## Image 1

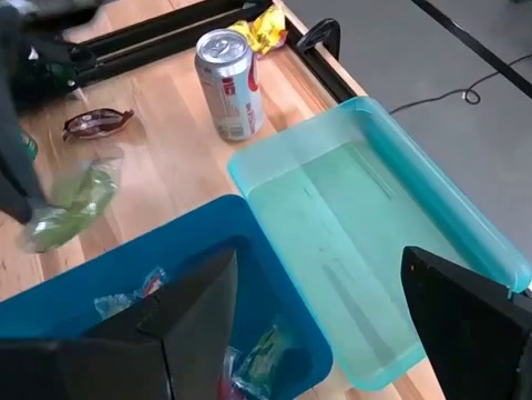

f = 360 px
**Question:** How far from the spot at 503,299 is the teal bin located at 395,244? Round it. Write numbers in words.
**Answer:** thirty-three centimetres

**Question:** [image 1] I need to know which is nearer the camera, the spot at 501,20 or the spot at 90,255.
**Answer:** the spot at 90,255

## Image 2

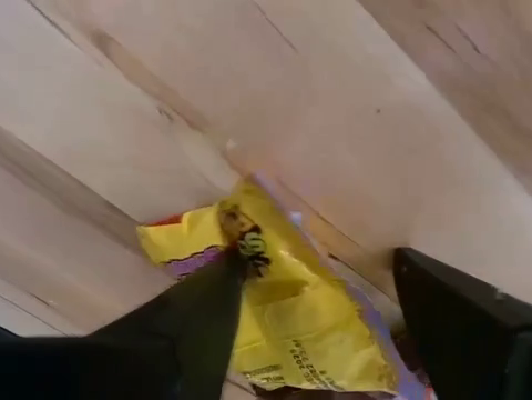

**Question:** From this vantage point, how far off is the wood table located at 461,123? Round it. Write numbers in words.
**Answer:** eight centimetres

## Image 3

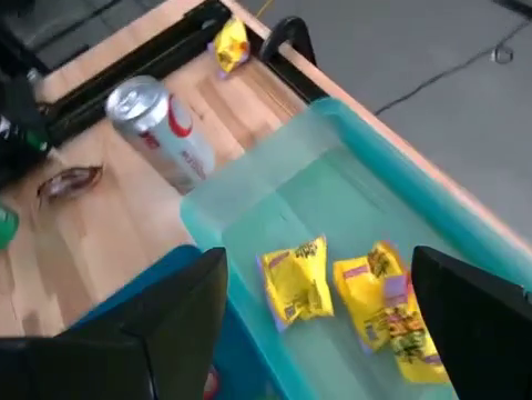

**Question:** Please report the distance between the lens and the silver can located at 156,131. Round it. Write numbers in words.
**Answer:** thirty-four centimetres

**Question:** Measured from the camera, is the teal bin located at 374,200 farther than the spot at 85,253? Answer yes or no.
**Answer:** no

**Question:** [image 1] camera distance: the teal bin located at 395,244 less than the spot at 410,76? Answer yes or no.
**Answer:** yes

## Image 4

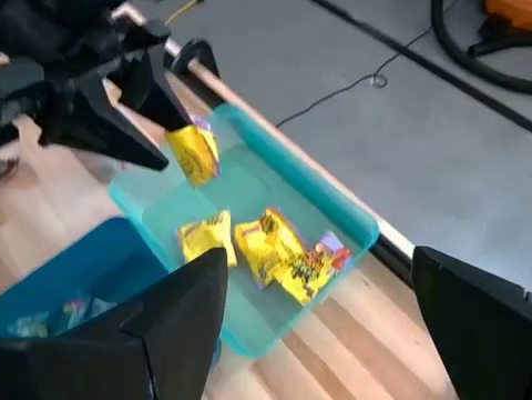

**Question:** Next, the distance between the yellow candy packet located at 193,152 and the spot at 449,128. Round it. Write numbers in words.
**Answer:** one hundred fifty-seven centimetres

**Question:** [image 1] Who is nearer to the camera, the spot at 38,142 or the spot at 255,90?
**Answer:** the spot at 255,90

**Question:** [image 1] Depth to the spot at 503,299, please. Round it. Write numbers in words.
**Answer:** seven centimetres

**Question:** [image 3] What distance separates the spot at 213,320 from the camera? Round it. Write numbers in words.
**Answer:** nine centimetres

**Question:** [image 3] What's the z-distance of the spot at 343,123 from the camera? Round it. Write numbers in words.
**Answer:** thirty-six centimetres

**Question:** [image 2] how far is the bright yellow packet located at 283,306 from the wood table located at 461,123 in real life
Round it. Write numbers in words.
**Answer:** six centimetres

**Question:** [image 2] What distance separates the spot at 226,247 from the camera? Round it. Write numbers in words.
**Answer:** ten centimetres

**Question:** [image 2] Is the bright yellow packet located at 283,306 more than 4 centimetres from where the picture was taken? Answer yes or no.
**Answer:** yes

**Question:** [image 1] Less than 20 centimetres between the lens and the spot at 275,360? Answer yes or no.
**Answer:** no

